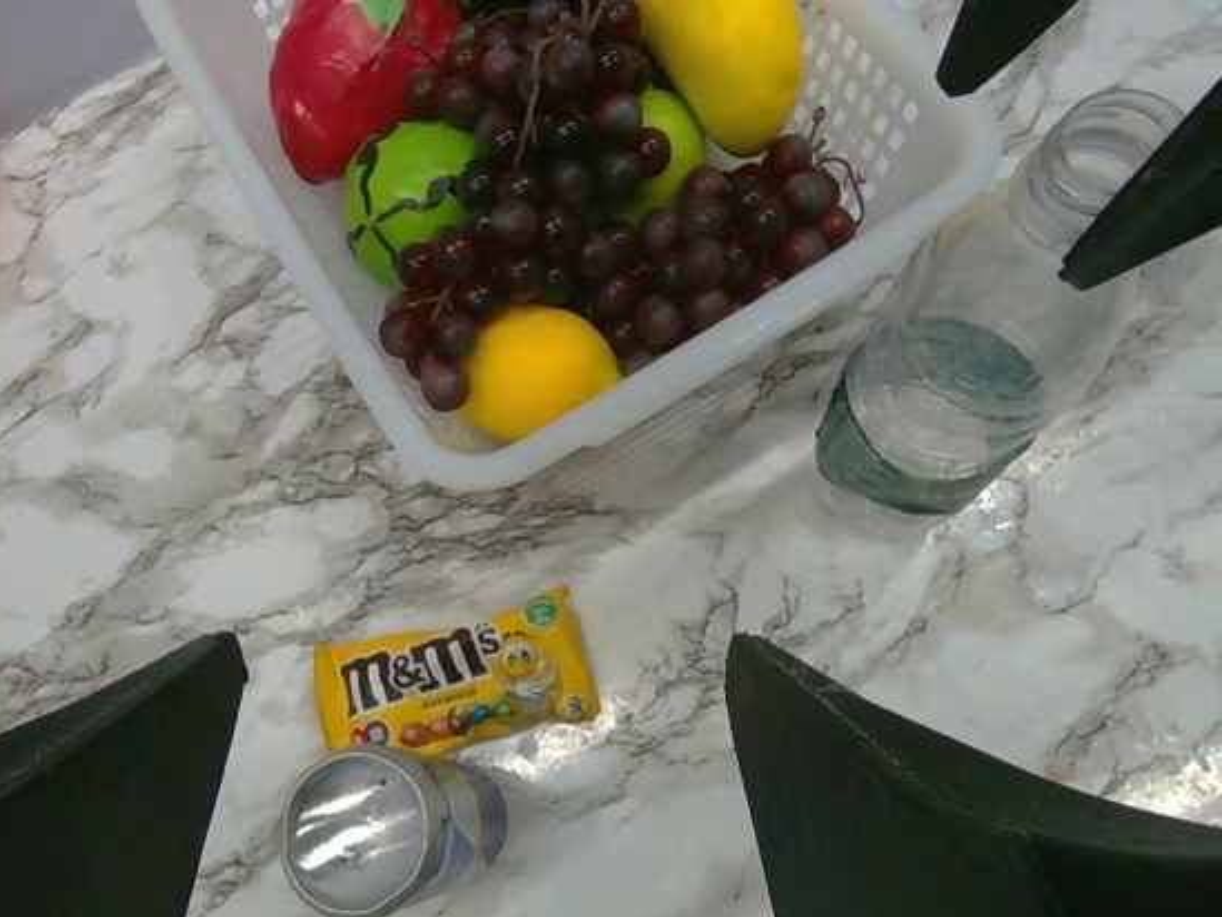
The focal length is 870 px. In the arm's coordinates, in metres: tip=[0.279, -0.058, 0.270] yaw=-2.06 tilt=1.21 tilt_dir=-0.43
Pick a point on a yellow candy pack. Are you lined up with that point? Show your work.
Yellow candy pack: pixel (432, 691)
Going straight down, the gripper lands at: (593, 771)
Gap right in the image ≈ -0.069 m
Gap up in the image ≈ 0.034 m
Image right, in the arm's axes = (cos(yaw), sin(yaw)) = (cos(-2.06), sin(-2.06)) = (-0.470, -0.883)
Image up, in the arm's axes = (-sin(yaw), cos(yaw)) = (0.883, -0.470)
Move = gap right × image right + gap up × image up = -0.069 × (-0.470, -0.883) + 0.034 × (0.883, -0.470) = (0.062, 0.045) m
New position = tip + move = (0.279, -0.058) + (0.062, 0.045) = (0.341, -0.013) m
Distance to move = √(0.062² + 0.045²) = 0.077 m
Lined up (within 0.02 m)? 0.077 ≥ 0.02, so no
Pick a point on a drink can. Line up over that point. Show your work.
Drink can: pixel (388, 829)
Going straight down, the gripper lands at: (593, 771)
Gap right in the image ≈ -0.051 m
Gap up in the image ≈ -0.026 m
Image right, in the arm's axes = (cos(yaw), sin(yaw)) = (cos(-2.06), sin(-2.06)) = (-0.470, -0.883)
Image up, in the arm's axes = (-sin(yaw), cos(yaw)) = (0.883, -0.470)
Move = gap right × image right + gap up × image up = -0.051 × (-0.470, -0.883) + (-0.026) × (0.883, -0.470) = (0.001, 0.057) m
New position = tip + move = (0.279, -0.058) + (0.001, 0.057) = (0.280, -0.001) m
Distance to move = √(0.001² + 0.057²) = 0.057 m
Lined up to begin with (within 0.02 m)? 0.057 ≥ 0.02, so no
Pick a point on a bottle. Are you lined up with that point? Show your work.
Bottle: pixel (982, 346)
Going straight down, the gripper lands at: (593, 771)
Gap right in the image ≈ 0.124 m
Gap up in the image ≈ 0.098 m
Image right, in the arm's axes = (cos(yaw), sin(yaw)) = (cos(-2.06), sin(-2.06)) = (-0.470, -0.883)
Image up, in the arm's axes = (-sin(yaw), cos(yaw)) = (0.883, -0.470)
Move = gap right × image right + gap up × image up = 0.124 × (-0.470, -0.883) + 0.098 × (0.883, -0.470) = (0.028, -0.156) m
New position = tip + move = (0.279, -0.058) + (0.028, -0.156) = (0.307, -0.214) m
Distance to move = √(0.028² + (-0.156)²) = 0.158 m
Lined up (within 0.02 m)? 0.158 ≥ 0.02, so no
